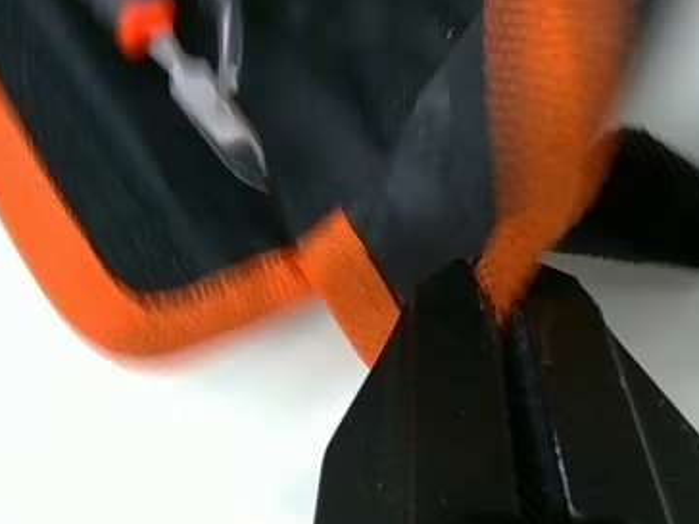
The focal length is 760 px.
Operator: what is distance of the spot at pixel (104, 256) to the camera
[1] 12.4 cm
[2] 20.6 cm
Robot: [1] 12.4 cm
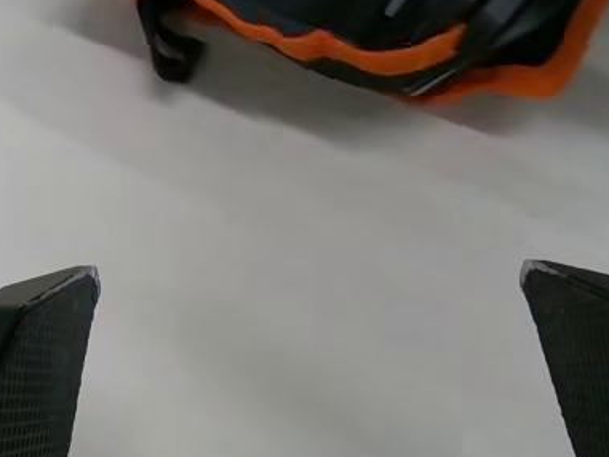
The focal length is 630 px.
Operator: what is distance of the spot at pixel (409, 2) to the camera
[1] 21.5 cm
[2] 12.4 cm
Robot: [1] 21.5 cm
